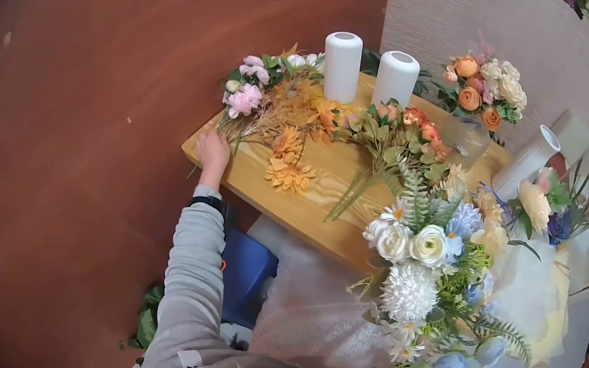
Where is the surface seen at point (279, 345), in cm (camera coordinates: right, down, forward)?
(-3.8, 35.9, 44.5)

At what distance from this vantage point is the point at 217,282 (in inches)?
14.07

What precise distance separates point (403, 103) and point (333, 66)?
20.9 centimetres

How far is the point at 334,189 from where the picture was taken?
0.505 meters

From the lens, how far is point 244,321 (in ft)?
2.281

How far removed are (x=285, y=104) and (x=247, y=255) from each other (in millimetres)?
465

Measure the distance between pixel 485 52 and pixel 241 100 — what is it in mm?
562

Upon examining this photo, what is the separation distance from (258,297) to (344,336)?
37.3cm

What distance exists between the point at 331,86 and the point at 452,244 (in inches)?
21.91

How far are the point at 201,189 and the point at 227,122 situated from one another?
264 millimetres

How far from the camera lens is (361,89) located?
72.1cm

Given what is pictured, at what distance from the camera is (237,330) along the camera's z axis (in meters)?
0.946

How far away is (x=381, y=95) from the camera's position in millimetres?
497

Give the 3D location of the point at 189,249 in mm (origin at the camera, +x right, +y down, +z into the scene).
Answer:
(-178, 108, 361)

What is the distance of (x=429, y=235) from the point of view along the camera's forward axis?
7.06 inches

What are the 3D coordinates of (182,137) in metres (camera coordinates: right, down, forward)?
(-0.315, -0.131, 0.611)

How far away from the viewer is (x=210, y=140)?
51.3 centimetres

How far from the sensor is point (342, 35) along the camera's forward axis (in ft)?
1.700
